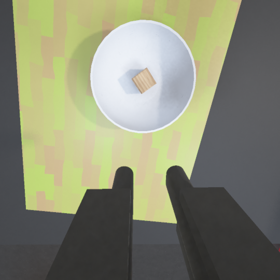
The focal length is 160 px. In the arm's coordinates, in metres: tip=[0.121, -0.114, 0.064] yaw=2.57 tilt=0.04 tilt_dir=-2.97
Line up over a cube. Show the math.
Cube: at (143, 81)
Spot straight below the gripper: (139, 130)
Offset right in the picture ≈ 0.009 m
Offset up in the picture ≈ 0.080 m
Picture right, in the arm's axes = (cos(yaw), sin(yaw)) = (cos(2.57), sin(2.57)) = (-0.841, 0.541)
Picture up, in the arm's axes = (-sin(yaw), cos(yaw)) = (-0.541, -0.841)
Move = offset right × picture right + offset up × picture up = 0.009 × (-0.841, 0.541) + 0.080 × (-0.541, -0.841) = (-0.051, -0.062) m
Goal = tip + move = (0.121, -0.114) + (-0.051, -0.062) = (0.070, -0.176) m
Distance to move = √((-0.051)² + (-0.062)²) = 0.080 m
Lined up already (within 0.02 m)? 0.080 ≥ 0.02, so no
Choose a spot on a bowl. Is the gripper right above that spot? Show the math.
Bowl: at (130, 59)
Spot straight below the gripper: (139, 130)
Offset right in the picture ≈ -0.011 m
Offset up in the picture ≈ 0.115 m
Picture right, in the arm's axes = (cos(yaw), sin(yaw)) = (cos(2.57), sin(2.57)) = (-0.841, 0.541)
Picture up, in the arm's axes = (-sin(yaw), cos(yaw)) = (-0.541, -0.841)
Move = offset right × picture right + offset up × picture up = -0.011 × (-0.841, 0.541) + 0.115 × (-0.541, -0.841) = (-0.053, -0.103) m
Goal = tip + move = (0.121, -0.114) + (-0.053, -0.103) = (0.068, -0.217) m
Distance to move = √((-0.053)² + (-0.103)²) = 0.116 m
Lined up (within 0.02 m)? 0.116 ≥ 0.02, so no
